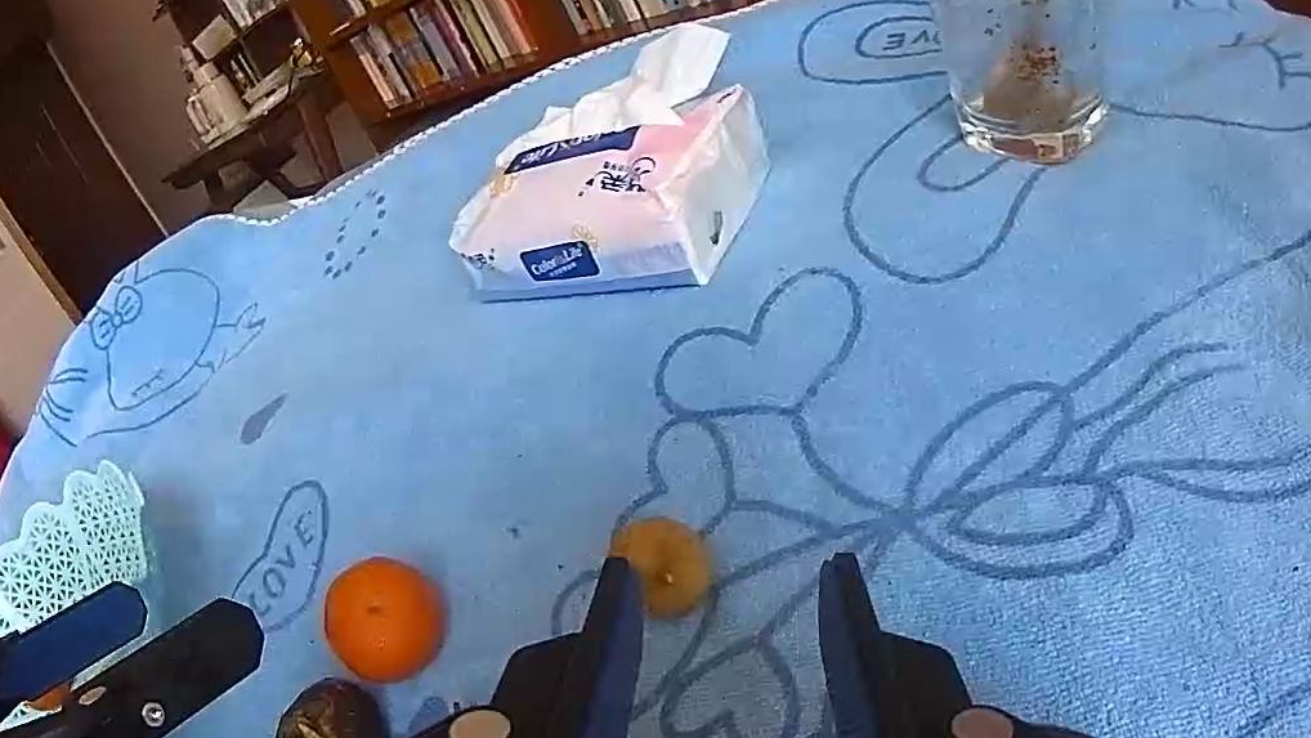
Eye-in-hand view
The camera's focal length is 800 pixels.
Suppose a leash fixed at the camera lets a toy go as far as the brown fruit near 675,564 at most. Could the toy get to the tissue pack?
no
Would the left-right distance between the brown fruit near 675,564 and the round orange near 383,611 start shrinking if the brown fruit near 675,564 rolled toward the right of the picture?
no
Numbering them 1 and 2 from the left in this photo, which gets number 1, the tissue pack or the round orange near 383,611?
the round orange
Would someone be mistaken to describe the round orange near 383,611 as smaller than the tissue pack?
no
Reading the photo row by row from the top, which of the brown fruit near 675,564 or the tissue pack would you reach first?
the tissue pack
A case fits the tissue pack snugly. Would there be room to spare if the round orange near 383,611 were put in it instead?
yes
